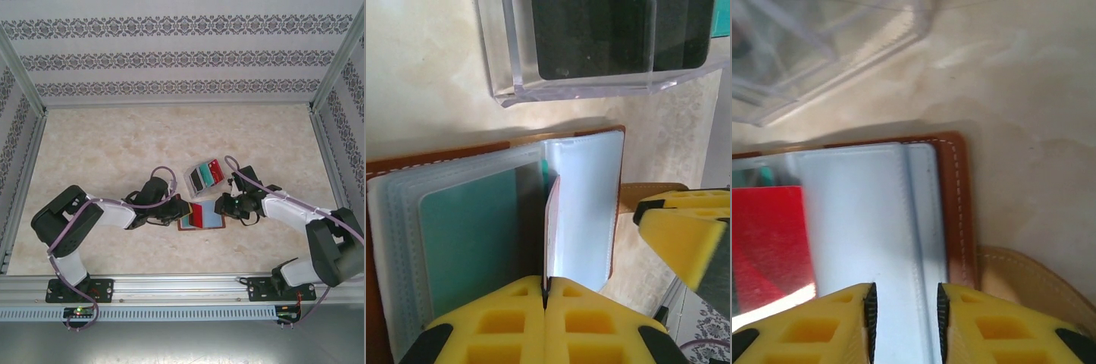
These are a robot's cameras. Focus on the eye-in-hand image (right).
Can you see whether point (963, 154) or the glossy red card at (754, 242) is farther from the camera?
glossy red card at (754, 242)
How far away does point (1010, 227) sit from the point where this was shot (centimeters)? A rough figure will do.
10
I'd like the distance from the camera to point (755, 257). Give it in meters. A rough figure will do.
0.13
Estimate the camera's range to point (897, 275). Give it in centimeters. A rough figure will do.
11
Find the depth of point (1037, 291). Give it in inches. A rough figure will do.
4
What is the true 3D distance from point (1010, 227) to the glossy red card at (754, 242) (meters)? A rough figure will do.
0.11
